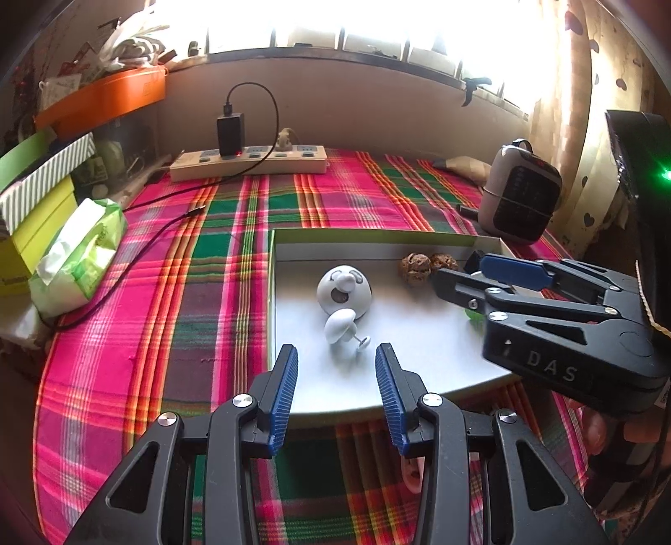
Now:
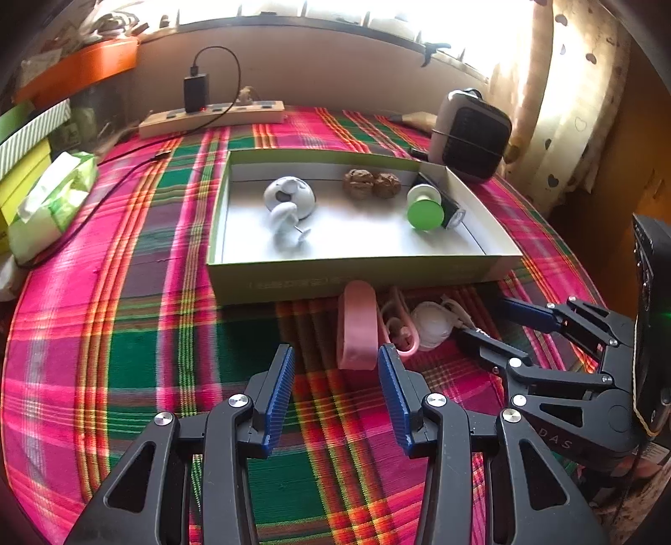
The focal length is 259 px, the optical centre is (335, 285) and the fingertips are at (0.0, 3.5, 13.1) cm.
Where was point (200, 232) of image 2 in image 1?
[246, 329]
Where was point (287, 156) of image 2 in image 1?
[338, 235]
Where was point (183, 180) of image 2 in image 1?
[222, 251]
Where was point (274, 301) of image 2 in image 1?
[334, 424]
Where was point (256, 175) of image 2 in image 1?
[304, 254]
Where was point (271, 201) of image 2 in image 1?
[325, 301]
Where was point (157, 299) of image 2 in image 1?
[205, 408]
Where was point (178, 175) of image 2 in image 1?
[216, 242]
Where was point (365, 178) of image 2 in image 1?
[424, 267]
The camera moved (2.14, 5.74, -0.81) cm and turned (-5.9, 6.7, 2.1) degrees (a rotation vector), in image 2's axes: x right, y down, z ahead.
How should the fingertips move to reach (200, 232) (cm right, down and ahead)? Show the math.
Match in image 1: (246, 329)
Lens distortion: too large to triangulate
Depth: about 17.9 cm
Right of the camera: about -10.5 cm
Down from the camera: about -4.1 cm
From the fingertips = (right, down, depth) - fingertips = (-10.5, -4.1, 17.9) - (0.0, 3.5, 13.1) = (-10.5, -7.6, 4.8) cm
Between the fingers? no
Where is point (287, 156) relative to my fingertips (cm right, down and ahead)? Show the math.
Match in image 1: (338, 235)
Lens distortion: too large to triangulate
Depth: about 21.6 cm
Right of the camera: about -4.4 cm
Down from the camera: about -12.0 cm
From the fingertips = (right, down, depth) - fingertips = (-4.4, -12.0, 21.6) - (0.0, 3.5, 13.1) = (-4.4, -15.5, 8.5) cm
Between the fingers? no
